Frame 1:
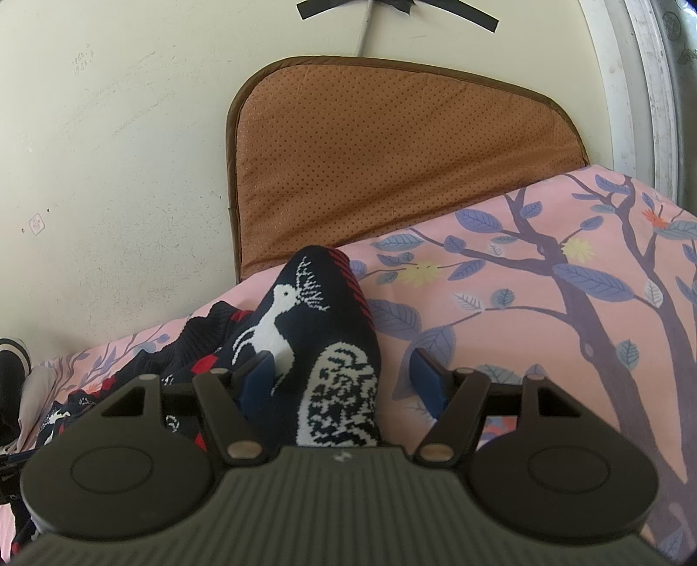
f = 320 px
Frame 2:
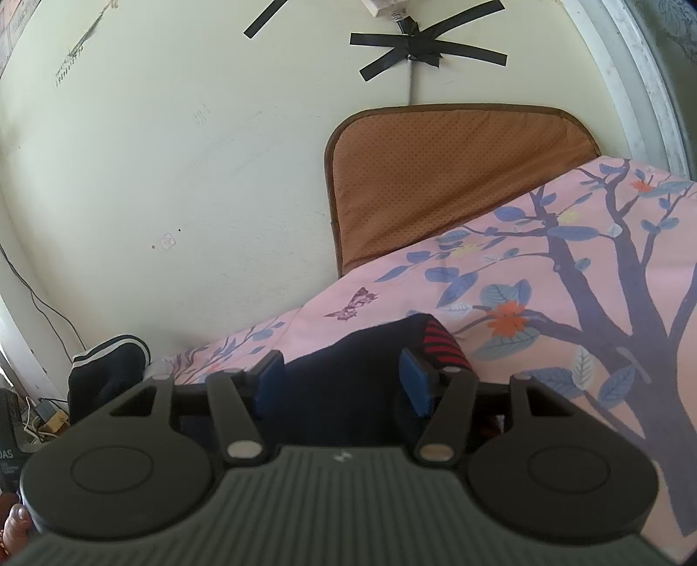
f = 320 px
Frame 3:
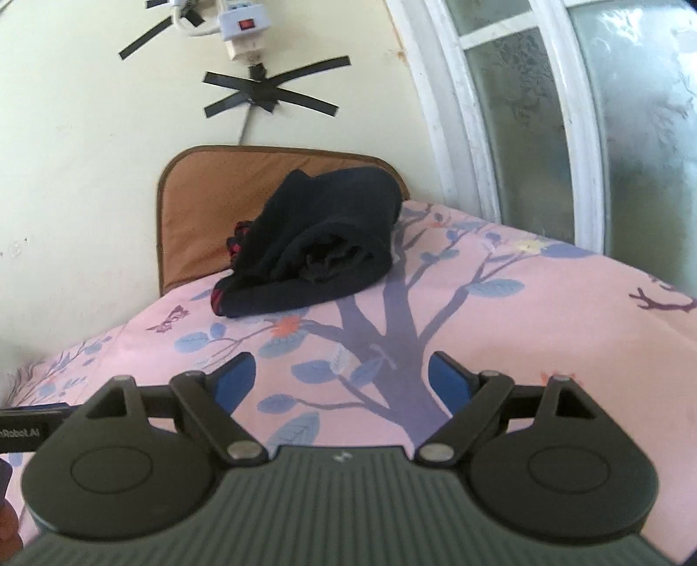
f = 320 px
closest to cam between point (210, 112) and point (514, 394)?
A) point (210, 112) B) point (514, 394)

B)

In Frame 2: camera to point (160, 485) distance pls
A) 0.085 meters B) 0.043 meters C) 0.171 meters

B)

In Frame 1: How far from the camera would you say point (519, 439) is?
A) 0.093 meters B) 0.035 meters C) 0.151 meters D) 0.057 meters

D)

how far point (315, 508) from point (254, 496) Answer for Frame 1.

0.011 meters

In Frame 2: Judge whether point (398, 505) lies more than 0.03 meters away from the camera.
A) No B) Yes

B)

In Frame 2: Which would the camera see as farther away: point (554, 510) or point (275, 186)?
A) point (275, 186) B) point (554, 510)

A)

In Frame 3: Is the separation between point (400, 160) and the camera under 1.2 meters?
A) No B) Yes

B)

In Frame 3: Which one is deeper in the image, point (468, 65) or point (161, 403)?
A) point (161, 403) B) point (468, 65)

B)

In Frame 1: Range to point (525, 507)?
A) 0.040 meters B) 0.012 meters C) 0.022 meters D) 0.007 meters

A)

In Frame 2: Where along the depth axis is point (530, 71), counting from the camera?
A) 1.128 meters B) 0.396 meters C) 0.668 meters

B)

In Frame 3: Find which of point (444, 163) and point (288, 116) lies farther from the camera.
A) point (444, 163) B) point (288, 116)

A)

